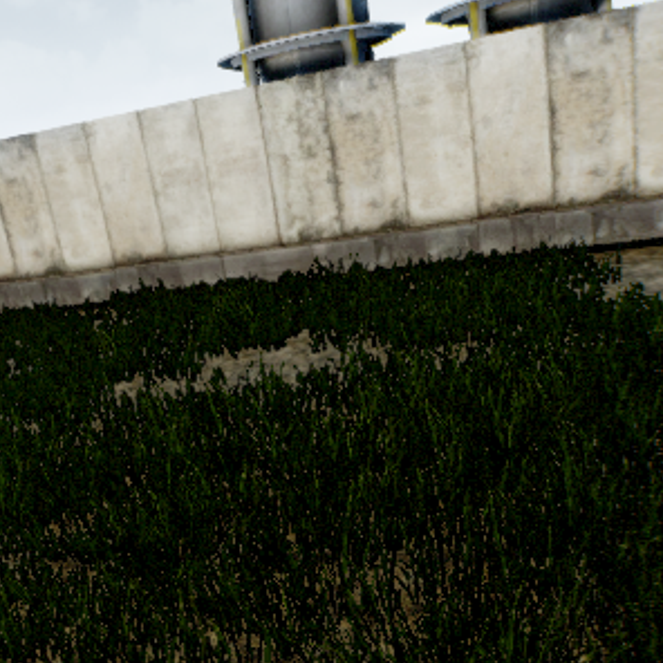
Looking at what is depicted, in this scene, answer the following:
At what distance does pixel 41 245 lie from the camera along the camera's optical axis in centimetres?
1495

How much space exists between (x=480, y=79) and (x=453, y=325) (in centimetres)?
551

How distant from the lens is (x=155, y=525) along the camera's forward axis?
201 inches

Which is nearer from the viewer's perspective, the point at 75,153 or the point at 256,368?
the point at 256,368

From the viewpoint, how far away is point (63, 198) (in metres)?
14.6

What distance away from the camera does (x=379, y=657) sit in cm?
341

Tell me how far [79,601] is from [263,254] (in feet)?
34.3

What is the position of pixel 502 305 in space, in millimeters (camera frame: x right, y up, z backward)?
(2216, 325, -9886)

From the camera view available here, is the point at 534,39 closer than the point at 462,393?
No

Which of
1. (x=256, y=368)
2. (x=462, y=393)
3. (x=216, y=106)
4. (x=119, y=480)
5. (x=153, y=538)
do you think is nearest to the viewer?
(x=153, y=538)

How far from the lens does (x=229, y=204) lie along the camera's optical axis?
1401 cm

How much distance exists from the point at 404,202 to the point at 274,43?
714cm

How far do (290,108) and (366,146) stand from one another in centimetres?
156

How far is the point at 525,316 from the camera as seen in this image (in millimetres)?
9321

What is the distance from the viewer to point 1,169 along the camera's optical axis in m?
14.6

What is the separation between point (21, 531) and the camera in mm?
5275

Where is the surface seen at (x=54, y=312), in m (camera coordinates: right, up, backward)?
(-5.58, 0.39, -13.90)

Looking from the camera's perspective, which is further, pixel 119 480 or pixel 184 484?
pixel 119 480

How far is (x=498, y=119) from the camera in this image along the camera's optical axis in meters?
12.8

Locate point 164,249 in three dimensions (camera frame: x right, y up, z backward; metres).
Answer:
(-3.45, 1.68, -14.50)

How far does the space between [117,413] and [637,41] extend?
9953mm

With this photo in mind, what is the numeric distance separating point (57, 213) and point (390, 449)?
11802 millimetres

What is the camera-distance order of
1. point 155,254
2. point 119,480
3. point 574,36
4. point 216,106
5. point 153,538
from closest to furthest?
point 153,538 < point 119,480 < point 574,36 < point 216,106 < point 155,254
